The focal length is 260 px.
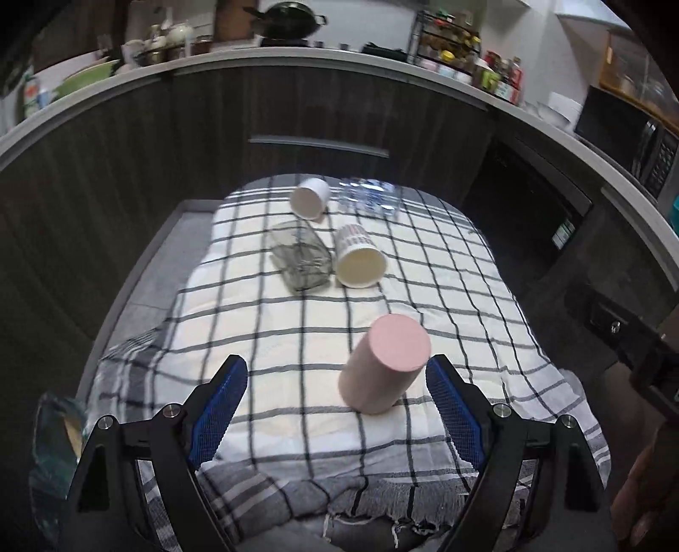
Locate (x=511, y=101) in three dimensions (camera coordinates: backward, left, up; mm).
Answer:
(-704, -745, 796)

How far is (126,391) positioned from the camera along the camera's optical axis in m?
0.174

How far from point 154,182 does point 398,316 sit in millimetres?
1144

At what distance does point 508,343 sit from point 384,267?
0.817 ft

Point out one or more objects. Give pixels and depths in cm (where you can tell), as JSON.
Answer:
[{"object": "clear glass jar", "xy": [368, 199]}, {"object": "cream patterned cup", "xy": [359, 261], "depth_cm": 36.1}, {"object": "checked cloth", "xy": [446, 271], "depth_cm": 44.8}, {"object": "pink cup", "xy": [384, 364], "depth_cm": 19.9}, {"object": "small white cup", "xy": [309, 198], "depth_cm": 45.3}, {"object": "smoky square glass", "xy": [302, 263]}]

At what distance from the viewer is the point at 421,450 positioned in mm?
256

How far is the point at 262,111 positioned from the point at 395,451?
1125 mm

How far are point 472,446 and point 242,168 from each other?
122.8cm

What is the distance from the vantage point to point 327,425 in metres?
0.255

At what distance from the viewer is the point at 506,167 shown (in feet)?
2.436

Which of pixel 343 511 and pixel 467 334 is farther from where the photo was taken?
pixel 467 334

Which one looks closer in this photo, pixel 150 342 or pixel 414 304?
pixel 150 342

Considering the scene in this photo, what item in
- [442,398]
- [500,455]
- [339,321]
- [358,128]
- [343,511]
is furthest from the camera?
[358,128]

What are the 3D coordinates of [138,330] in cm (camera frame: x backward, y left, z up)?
(-76.2, 74.2, -15.7)

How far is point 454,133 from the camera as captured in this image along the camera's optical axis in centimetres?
86.5

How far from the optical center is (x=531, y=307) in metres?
0.632

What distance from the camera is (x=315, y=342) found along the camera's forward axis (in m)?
0.321

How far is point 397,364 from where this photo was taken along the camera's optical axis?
0.199 metres
